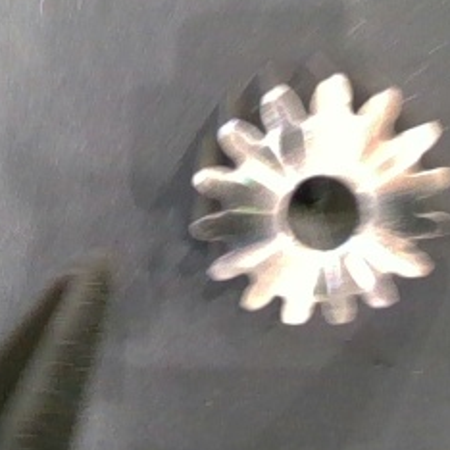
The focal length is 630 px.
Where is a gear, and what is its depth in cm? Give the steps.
Pixel: (322, 224)
Opposite edges: (320, 302), (329, 77)
Size in pixels = √((329 − 320)² + (302 − 77)²) = 225 px
True size ≈ 4.6 cm
Distance from the camera = focal length × true size ÷ size in pixels = 630 × 4.6 ÷ 225 = 12.9 cm
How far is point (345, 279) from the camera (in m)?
0.13
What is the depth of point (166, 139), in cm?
13.8
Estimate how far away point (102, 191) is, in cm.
14.3
